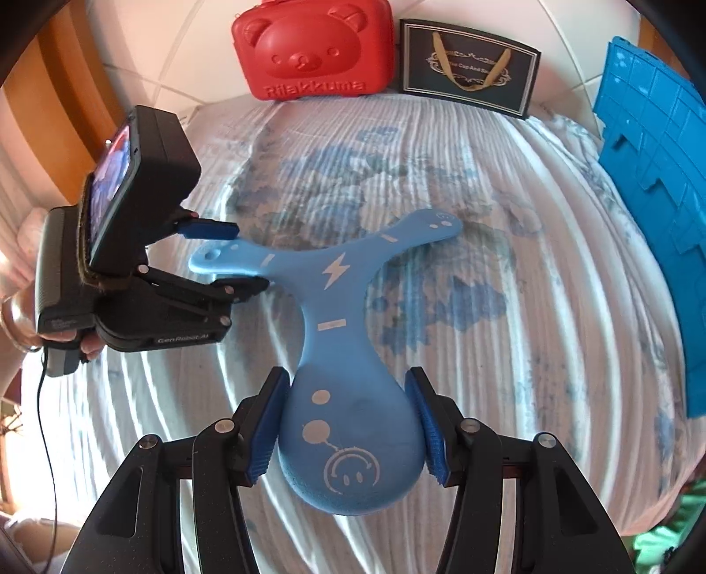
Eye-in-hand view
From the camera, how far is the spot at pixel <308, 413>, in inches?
3.8
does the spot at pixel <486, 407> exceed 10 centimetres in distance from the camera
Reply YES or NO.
YES
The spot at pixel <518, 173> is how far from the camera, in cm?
29.0
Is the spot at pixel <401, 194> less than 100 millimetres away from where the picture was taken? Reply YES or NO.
NO
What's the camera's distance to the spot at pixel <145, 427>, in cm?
17.3
